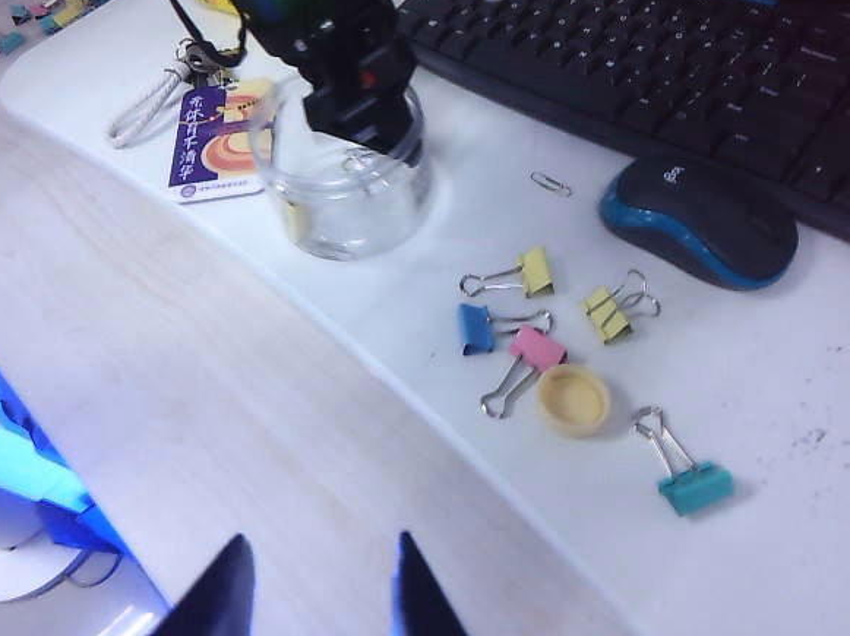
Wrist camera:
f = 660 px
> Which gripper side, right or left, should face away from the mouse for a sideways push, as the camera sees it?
left
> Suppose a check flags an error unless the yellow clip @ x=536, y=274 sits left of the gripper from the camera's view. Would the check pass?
no
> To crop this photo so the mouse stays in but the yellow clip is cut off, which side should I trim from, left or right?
left
